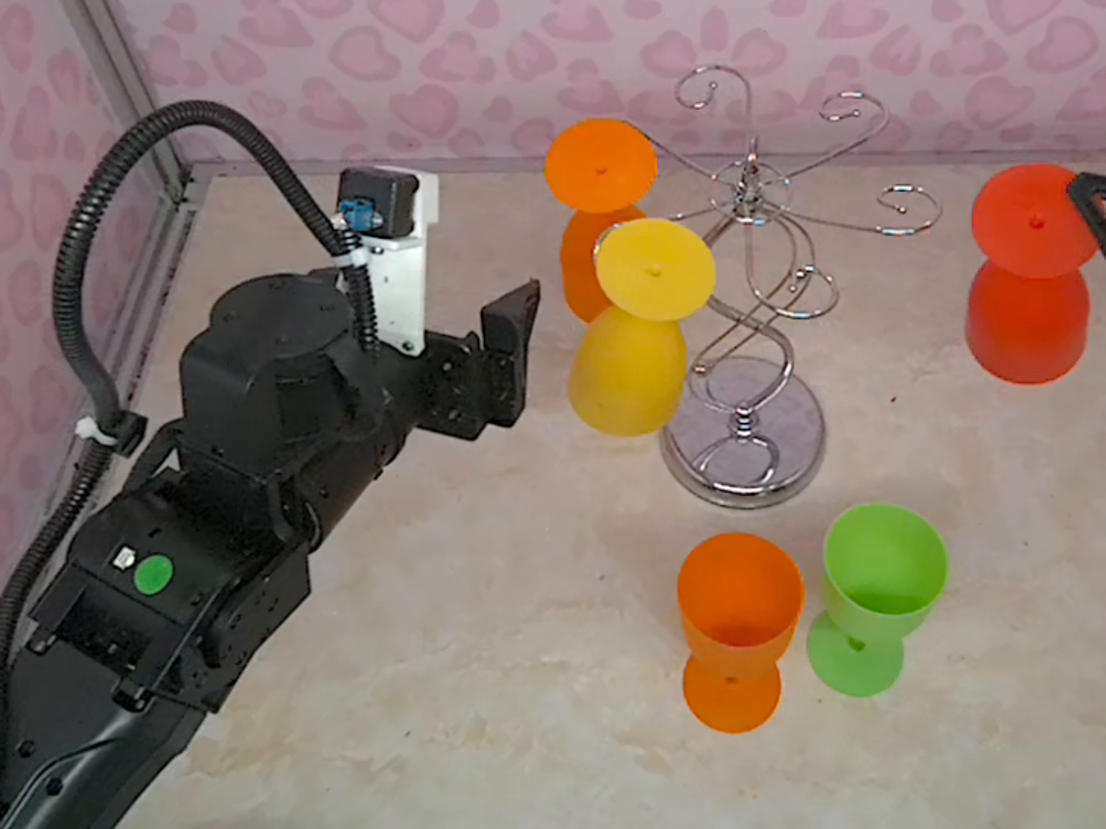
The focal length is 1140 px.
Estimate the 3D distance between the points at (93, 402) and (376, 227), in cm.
14.3
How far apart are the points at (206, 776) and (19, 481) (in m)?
0.336
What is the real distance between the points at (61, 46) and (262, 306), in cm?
73.8
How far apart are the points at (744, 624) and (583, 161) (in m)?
0.343
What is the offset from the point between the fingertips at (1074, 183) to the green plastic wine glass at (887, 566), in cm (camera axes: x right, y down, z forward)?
-7.7, 26.7, 15.9
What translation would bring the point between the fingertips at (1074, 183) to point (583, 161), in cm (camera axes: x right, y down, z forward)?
-29.4, -2.2, 10.9
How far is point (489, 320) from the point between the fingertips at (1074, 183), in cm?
34.8
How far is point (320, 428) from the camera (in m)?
0.484
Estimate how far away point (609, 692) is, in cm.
87.5
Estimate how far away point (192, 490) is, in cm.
49.3
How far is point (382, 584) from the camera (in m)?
0.936
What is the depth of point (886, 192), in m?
0.743
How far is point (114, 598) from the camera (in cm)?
44.8
